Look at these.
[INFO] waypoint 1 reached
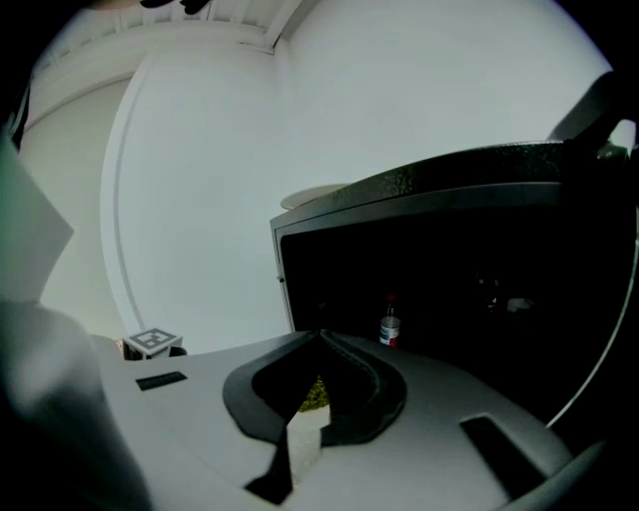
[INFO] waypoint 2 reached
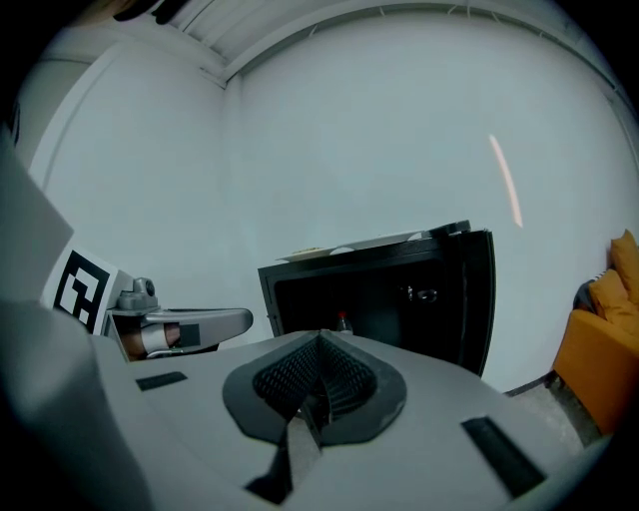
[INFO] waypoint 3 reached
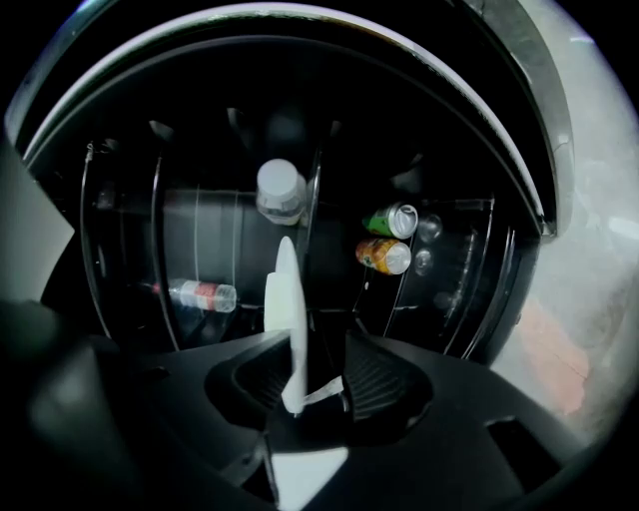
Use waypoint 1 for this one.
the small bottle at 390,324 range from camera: 389 millimetres
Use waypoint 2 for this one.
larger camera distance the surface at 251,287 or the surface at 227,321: the surface at 251,287
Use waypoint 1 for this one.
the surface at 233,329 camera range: 613 millimetres
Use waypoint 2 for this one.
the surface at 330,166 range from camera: 583 millimetres
